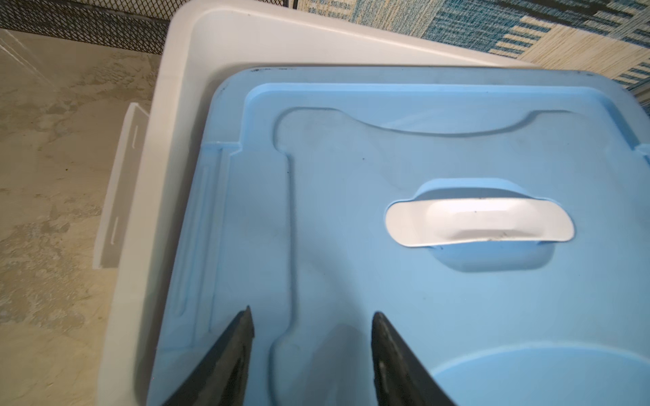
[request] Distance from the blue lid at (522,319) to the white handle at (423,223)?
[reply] 0.062 m
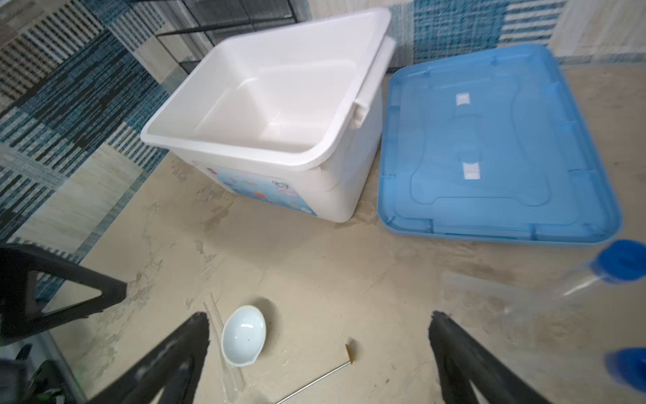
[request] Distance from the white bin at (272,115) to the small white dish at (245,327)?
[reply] 0.393 m
